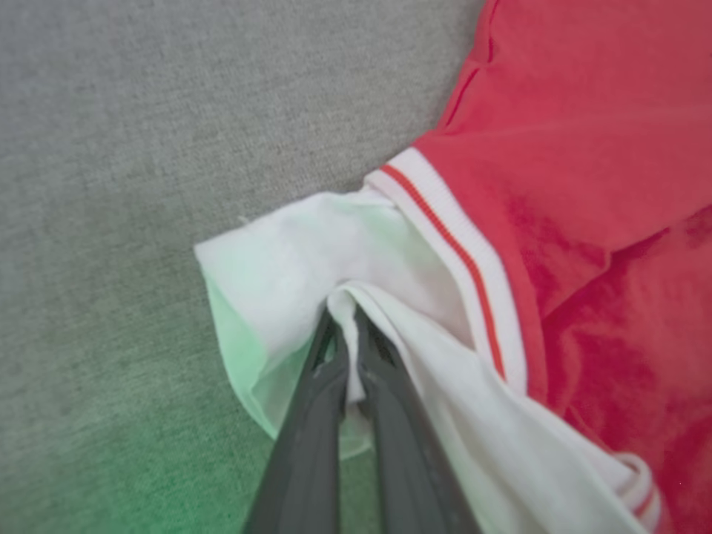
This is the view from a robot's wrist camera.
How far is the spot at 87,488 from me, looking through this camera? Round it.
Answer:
9 cm
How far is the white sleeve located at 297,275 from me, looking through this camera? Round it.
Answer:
9 cm
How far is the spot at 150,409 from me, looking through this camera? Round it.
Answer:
9 cm
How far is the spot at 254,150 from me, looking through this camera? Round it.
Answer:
11 cm
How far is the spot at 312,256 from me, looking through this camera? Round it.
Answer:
9 cm
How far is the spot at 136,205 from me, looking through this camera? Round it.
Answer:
10 cm
